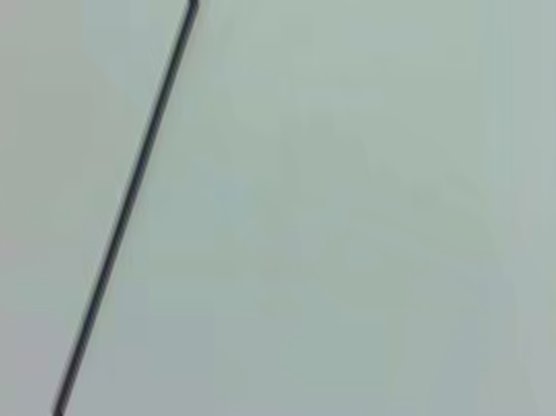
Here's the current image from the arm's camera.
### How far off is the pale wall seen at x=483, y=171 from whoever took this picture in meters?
0.553

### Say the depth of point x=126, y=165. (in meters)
0.525

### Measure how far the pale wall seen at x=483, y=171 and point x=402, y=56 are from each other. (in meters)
0.064

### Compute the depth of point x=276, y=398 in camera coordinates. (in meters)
0.499

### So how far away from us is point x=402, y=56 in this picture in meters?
0.568

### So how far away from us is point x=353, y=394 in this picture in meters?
0.504

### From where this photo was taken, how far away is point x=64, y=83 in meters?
0.534

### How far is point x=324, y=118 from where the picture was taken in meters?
0.550

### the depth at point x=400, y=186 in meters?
0.544

